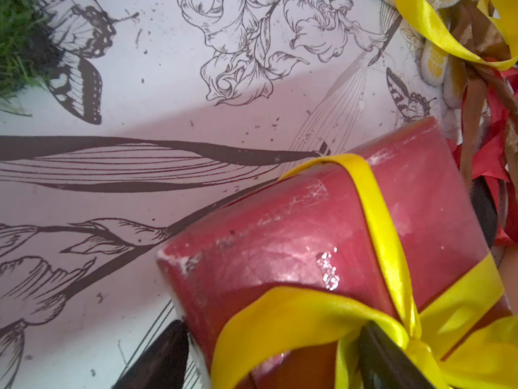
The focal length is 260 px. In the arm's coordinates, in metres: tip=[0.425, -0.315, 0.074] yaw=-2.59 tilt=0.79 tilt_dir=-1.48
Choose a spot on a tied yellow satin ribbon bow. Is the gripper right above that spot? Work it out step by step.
Tied yellow satin ribbon bow: at (296, 317)
Spot straight below the gripper: (275, 335)
Error right in the image ≈ -0.002 m
Error up in the image ≈ 0.010 m
Image right, in the arm's axes = (cos(yaw), sin(yaw)) = (cos(-2.59), sin(-2.59)) = (-0.852, -0.524)
Image up, in the arm's axes = (-sin(yaw), cos(yaw)) = (0.524, -0.852)
Move = error right × image right + error up × image up = -0.002 × (-0.852, -0.524) + 0.010 × (0.524, -0.852) = (0.007, -0.007) m
New position = tip + move = (0.425, -0.315) + (0.007, -0.007) = (0.432, -0.322) m
Length of the move = √(0.007² + (-0.007)²) = 0.010 m
Lined up (within 0.02 m)? 0.010 < 0.02, so yes
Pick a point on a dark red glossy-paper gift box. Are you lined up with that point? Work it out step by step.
Dark red glossy-paper gift box: at (291, 235)
Spot straight below the gripper: (275, 335)
Error right in the image ≈ -0.001 m
Error up in the image ≈ 0.032 m
Image right, in the arm's axes = (cos(yaw), sin(yaw)) = (cos(-2.59), sin(-2.59)) = (-0.852, -0.524)
Image up, in the arm's axes = (-sin(yaw), cos(yaw)) = (0.524, -0.852)
Move = error right × image right + error up × image up = -0.001 × (-0.852, -0.524) + 0.032 × (0.524, -0.852) = (0.018, -0.027) m
New position = tip + move = (0.425, -0.315) + (0.018, -0.027) = (0.443, -0.342) m
Length of the move = √(0.018² + (-0.027)²) = 0.032 m
Lined up (within 0.02 m)? 0.032 ≥ 0.02, so no
